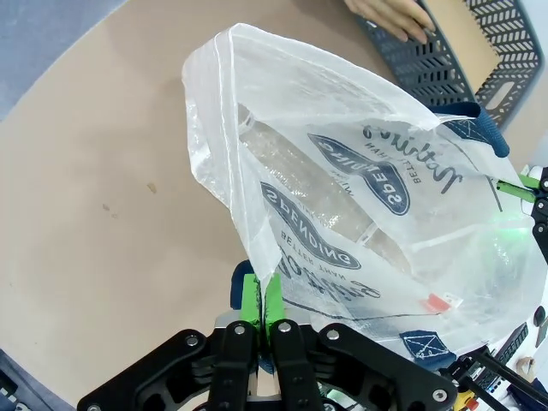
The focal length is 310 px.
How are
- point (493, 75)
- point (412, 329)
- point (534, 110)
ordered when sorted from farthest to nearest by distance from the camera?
point (534, 110) → point (493, 75) → point (412, 329)

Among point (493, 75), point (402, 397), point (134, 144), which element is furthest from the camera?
point (493, 75)

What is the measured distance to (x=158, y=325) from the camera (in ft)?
1.210

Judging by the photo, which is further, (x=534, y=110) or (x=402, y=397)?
(x=534, y=110)

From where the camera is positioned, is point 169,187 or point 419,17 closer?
point 419,17

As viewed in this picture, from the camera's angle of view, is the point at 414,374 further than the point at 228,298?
No

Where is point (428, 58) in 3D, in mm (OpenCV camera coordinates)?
(180, -176, 300)

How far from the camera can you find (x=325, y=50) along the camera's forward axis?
13.39 inches

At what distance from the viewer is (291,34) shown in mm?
325

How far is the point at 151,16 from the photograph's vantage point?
279mm

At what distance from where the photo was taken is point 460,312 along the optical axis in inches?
8.85

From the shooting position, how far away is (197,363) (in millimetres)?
92

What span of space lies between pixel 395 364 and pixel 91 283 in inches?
14.39

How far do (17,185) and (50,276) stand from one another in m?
0.120

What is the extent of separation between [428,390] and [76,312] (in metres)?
0.410

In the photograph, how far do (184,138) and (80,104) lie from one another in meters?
0.129

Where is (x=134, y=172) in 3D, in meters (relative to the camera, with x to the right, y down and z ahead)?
(-0.153, -0.041, 0.319)

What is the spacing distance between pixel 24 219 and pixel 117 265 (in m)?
0.136

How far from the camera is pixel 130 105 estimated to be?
0.983 ft

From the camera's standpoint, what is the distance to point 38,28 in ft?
2.851

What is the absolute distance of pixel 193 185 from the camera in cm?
34.0

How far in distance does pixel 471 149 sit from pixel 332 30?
0.233 metres

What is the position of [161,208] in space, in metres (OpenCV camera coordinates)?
(-0.127, -0.002, 0.337)
